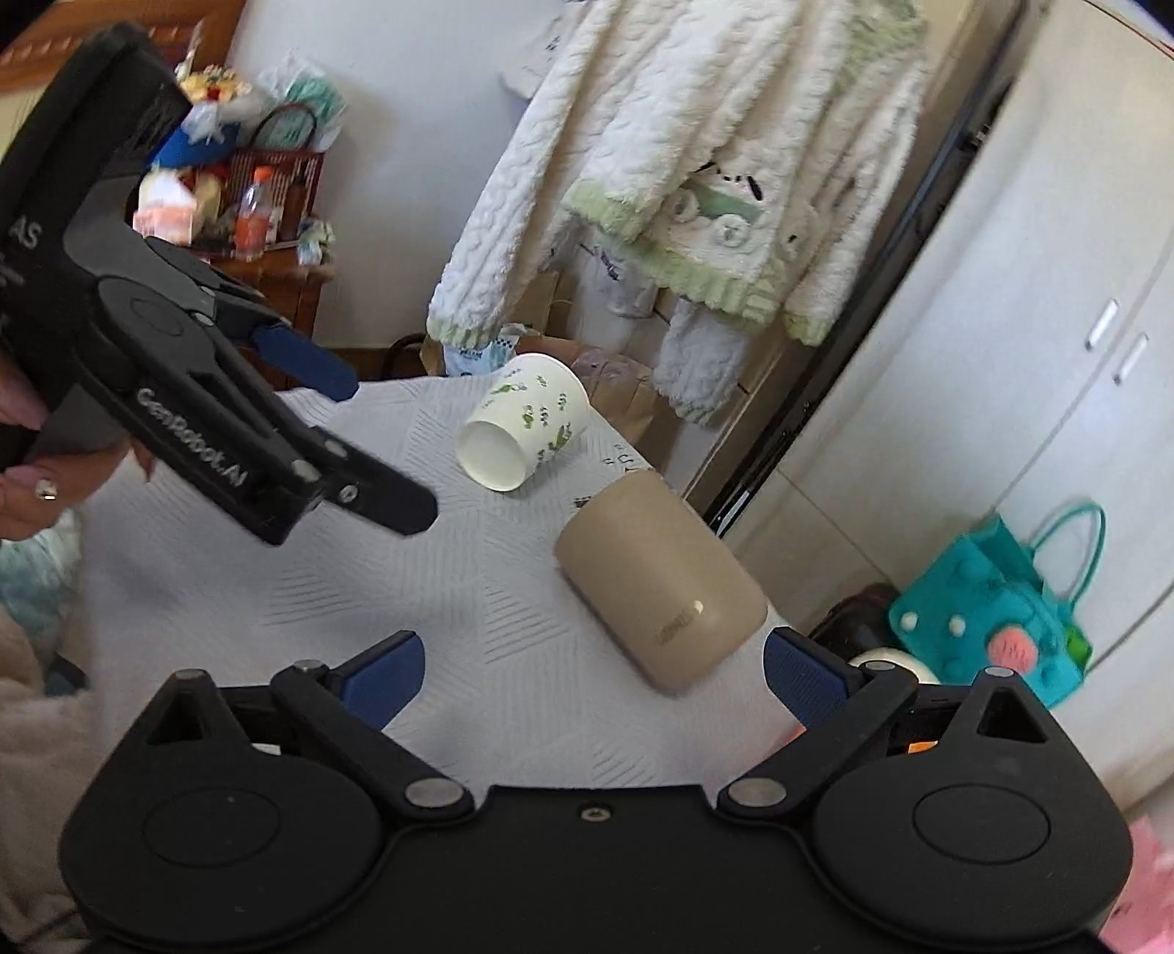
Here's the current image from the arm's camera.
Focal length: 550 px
With an aperture of 0.07 m, is the gripper wide enough for the tan cup @ (661, 580)?
No.
Is the white cup @ (525, 434) slimmer than 0.08 m?
Yes.
The tan cup @ (661, 580) doesn't move. Which direction in the frame, up or down, does the white cup @ (525, 434) have to travel to reach it?
Down.
